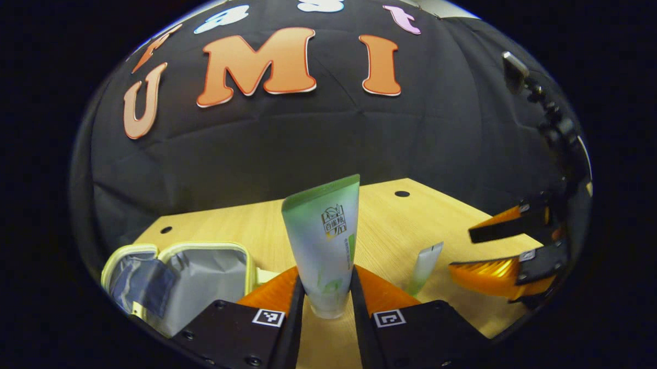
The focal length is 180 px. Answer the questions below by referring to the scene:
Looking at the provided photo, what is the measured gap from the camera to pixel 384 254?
1.012 ft

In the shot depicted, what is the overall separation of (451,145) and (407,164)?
0.974 feet

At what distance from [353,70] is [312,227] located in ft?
1.926

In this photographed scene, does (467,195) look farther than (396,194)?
Yes

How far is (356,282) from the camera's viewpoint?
4.20 inches

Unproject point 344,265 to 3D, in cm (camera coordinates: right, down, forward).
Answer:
(1.0, 5.9, 10.2)

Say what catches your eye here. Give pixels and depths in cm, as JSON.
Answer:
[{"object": "tabletop", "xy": [242, 230], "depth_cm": 43.8}, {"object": "small white tube", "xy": [426, 263], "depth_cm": 15.5}, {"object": "suitcase", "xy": [198, 277], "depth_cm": 23.5}, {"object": "big green tube", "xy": [323, 247], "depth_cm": 9.0}]

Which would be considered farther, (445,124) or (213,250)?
(445,124)

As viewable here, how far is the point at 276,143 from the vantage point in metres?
0.518

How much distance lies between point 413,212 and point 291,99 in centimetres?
51.7

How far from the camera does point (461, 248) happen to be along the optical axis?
27.5 cm

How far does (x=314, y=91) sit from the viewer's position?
1.544 ft

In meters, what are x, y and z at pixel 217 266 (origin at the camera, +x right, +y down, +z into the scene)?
(-0.226, 0.186, 0.267)

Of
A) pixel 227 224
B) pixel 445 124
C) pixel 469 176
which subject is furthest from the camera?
pixel 469 176

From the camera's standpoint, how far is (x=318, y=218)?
0.085 m

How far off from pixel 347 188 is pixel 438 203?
518mm

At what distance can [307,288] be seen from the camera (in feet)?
0.346

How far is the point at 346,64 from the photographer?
0.440 metres
